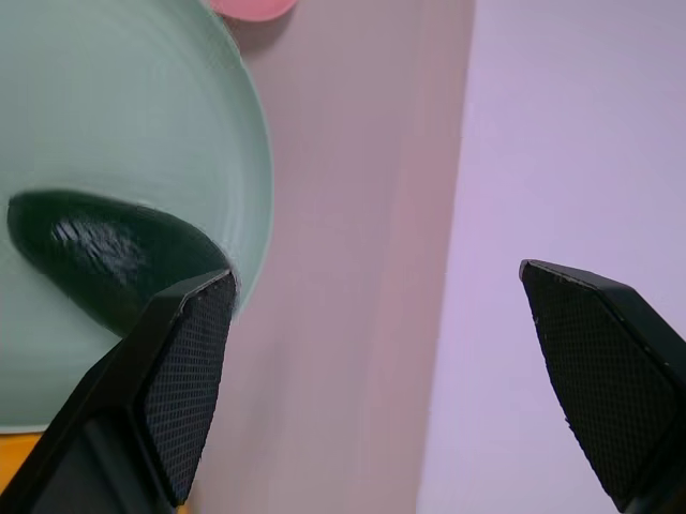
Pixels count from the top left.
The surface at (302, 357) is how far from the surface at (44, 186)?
21.2 centimetres

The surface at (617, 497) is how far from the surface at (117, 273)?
16.5 centimetres

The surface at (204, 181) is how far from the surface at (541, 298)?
19.2 centimetres

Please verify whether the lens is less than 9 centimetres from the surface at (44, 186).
no

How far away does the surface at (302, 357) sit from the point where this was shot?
32.4 centimetres

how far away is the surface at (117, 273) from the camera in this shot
16.3 centimetres

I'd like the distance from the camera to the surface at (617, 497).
6.9 centimetres

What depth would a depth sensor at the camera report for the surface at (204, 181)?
23.3 centimetres

